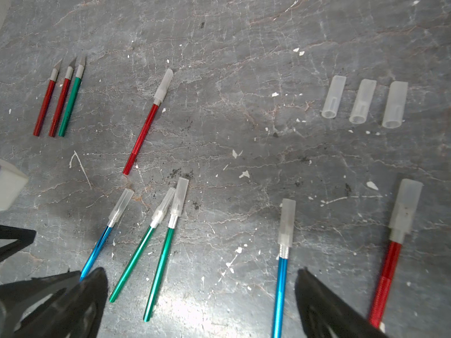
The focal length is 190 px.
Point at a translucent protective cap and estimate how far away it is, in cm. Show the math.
Location: (409, 190)
Opposite edges: (395, 241), (412, 180)
Span in pixels = √((412 − 395)² + (241 − 180)²) = 63 px
Actual span ≈ 4.9 cm
Depth = focal length × actual span ÷ span in pixels = 190 × 4.9 ÷ 63 = 14.8 cm
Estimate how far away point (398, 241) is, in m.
0.149
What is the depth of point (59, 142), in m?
0.300
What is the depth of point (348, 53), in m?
0.196
